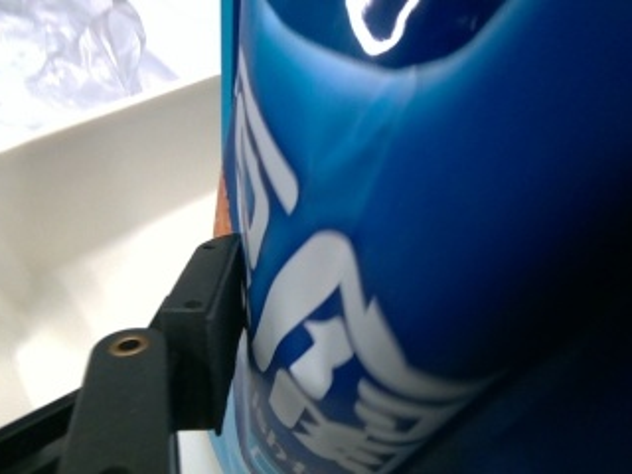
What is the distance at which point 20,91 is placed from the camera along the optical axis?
0.985 ft

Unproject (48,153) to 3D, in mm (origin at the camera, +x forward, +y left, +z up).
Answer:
(183, 118, 37)

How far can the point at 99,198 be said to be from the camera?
0.22 m

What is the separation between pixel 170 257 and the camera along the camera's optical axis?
0.791 ft

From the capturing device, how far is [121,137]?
0.662 feet

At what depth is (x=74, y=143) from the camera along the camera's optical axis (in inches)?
7.38

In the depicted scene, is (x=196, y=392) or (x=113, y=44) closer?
(x=196, y=392)

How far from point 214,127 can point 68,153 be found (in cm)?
7.7

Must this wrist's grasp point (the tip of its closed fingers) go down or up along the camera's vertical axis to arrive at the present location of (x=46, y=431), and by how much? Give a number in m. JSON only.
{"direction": "down", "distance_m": 0.021}

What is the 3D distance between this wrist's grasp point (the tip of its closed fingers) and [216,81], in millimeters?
147

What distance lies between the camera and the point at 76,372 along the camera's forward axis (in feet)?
0.65

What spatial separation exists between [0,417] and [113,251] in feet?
0.31

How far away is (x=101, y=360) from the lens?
0.199 feet

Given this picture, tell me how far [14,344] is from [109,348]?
17.8 centimetres

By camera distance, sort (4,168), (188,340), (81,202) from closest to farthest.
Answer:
(188,340)
(4,168)
(81,202)

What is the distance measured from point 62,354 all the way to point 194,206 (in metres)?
0.11

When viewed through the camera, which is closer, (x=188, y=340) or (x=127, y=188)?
(x=188, y=340)

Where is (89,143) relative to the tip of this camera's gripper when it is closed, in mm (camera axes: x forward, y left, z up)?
(80, 108, 50)

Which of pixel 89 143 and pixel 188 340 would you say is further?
pixel 89 143

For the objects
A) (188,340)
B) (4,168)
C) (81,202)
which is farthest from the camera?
(81,202)

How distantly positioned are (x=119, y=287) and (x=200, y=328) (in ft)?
0.59

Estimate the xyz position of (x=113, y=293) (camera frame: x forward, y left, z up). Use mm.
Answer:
(224, 108, -30)

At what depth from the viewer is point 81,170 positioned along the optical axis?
19.9 centimetres

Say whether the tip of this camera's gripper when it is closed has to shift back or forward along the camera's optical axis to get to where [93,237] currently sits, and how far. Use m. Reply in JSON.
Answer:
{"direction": "forward", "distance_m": 0.117}

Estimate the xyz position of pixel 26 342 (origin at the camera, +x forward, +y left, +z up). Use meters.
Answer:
(0.201, 0.141, -0.051)

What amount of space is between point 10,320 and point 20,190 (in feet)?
0.21

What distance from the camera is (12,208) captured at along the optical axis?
7.36 inches
